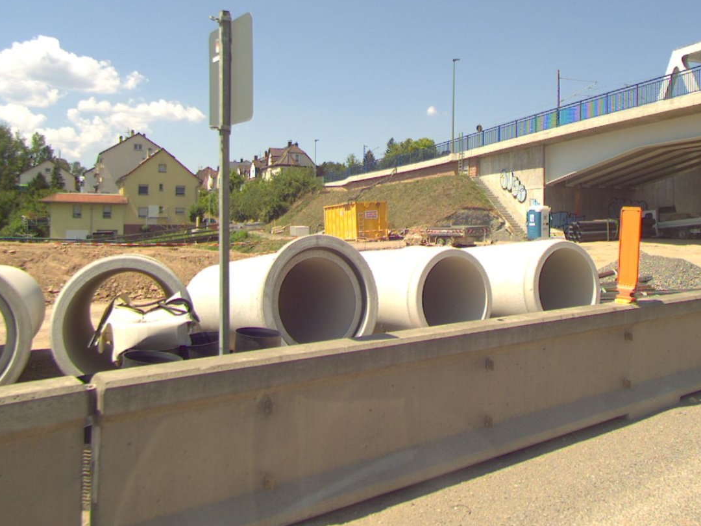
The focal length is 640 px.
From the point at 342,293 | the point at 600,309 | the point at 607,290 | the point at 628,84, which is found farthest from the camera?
the point at 628,84

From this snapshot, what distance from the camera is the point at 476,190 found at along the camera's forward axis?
48.7 m

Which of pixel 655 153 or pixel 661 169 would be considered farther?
pixel 661 169

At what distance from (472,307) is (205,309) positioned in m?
3.24

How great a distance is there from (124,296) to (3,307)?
66.4 inches

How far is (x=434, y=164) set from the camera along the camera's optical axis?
5981 centimetres

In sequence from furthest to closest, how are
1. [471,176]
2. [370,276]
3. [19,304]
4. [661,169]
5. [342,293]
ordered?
[471,176], [661,169], [370,276], [342,293], [19,304]

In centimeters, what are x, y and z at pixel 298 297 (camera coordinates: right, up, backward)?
(-63, -41, -805)

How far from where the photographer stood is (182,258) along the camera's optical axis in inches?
670

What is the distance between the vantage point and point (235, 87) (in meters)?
3.18

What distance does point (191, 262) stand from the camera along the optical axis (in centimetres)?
1705

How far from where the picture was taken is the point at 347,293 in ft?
23.1

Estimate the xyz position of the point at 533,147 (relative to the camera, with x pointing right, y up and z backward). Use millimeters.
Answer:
(13348, 8081, -46139)

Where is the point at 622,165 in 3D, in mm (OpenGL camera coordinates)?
(18836, 6486, -44097)

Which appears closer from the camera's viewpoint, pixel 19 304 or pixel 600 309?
pixel 19 304

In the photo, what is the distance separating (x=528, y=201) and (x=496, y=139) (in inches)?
232

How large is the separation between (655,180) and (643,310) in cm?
4460

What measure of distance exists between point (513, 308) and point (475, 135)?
47.3 m

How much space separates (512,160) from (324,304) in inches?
1734

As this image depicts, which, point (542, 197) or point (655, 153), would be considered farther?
point (542, 197)

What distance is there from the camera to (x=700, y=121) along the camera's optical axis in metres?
33.0

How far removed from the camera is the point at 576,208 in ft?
153

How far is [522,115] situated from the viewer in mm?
46109
